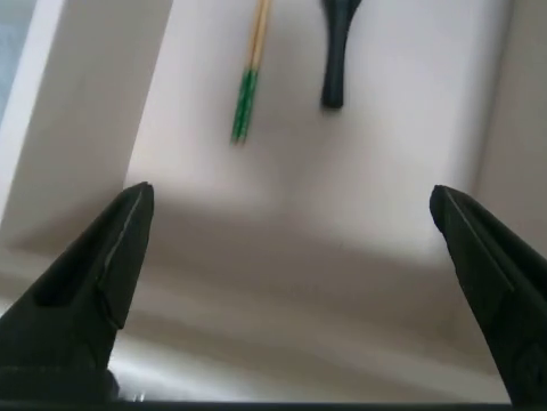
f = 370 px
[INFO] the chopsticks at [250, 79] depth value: 0.362m
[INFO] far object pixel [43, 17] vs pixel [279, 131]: pixel [279, 131]
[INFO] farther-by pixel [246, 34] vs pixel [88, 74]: 0.094m
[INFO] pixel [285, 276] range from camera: 0.347m
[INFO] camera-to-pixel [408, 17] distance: 0.367m
